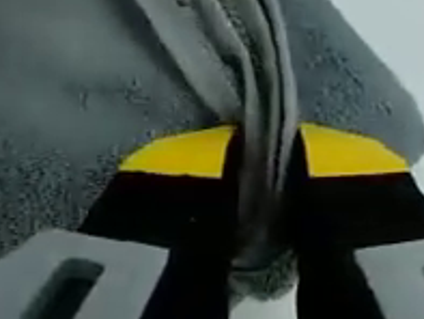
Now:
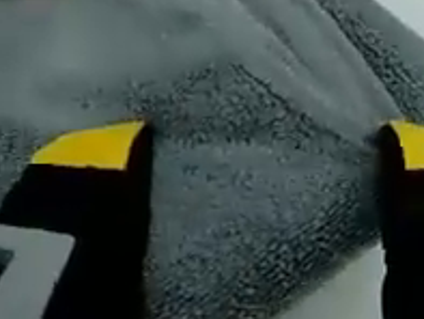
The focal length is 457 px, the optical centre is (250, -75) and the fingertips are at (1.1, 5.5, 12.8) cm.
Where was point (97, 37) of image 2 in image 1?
[98, 25]
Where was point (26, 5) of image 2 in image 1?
out of view
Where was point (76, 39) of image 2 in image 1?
[80, 25]
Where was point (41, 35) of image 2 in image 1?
[50, 17]
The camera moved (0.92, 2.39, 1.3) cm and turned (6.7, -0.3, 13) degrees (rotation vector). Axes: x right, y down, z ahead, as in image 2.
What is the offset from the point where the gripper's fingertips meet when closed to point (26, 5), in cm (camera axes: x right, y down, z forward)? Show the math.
Same point in image 1: out of view, so can't triangulate
Depth ≈ 14.7 cm
Right of the camera ≈ -8.0 cm
Down from the camera ≈ 2.8 cm
Offset = (right, down, depth) - fingertips = (-8.0, 2.8, 14.7) - (1.1, 5.5, 12.8) = (-9.1, -2.7, 1.9) cm
Between the fingers? no
